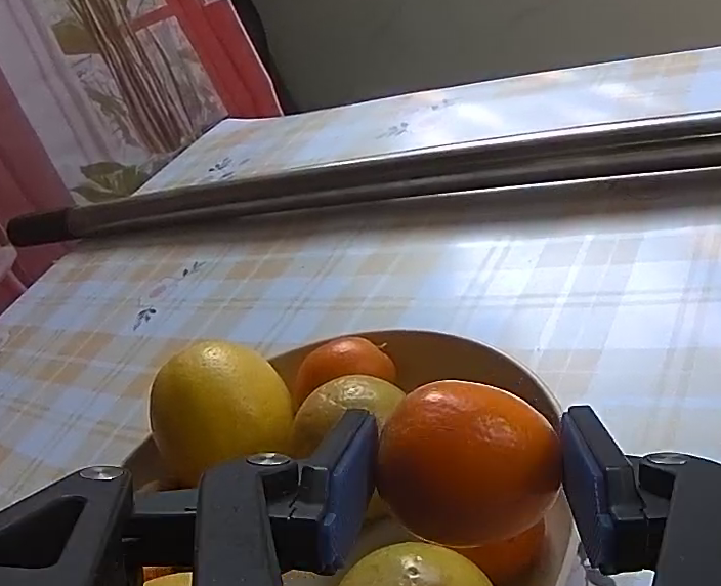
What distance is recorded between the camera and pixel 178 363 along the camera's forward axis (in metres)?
0.288

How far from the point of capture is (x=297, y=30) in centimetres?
185.0

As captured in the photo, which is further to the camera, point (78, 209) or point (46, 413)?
point (78, 209)

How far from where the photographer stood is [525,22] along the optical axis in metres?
1.543

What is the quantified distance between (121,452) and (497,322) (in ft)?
0.653

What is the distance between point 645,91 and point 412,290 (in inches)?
8.69

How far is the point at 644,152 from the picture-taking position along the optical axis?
1.178ft

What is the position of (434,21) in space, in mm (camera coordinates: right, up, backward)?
(158, 613, -1649)

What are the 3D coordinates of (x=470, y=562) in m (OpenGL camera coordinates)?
(0.028, -0.072, -0.194)

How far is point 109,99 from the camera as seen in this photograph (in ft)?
3.427

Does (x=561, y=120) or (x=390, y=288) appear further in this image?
(x=561, y=120)

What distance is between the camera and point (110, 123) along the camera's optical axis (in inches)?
41.40

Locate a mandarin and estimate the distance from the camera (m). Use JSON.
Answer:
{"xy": [469, 458], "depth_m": 0.126}

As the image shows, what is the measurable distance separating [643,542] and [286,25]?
1.912 meters

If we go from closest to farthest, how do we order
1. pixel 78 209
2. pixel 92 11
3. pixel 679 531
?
pixel 679 531
pixel 78 209
pixel 92 11

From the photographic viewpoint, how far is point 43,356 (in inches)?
20.00

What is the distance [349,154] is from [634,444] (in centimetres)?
38.2

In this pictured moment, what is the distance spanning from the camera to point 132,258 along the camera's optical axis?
58.1 centimetres
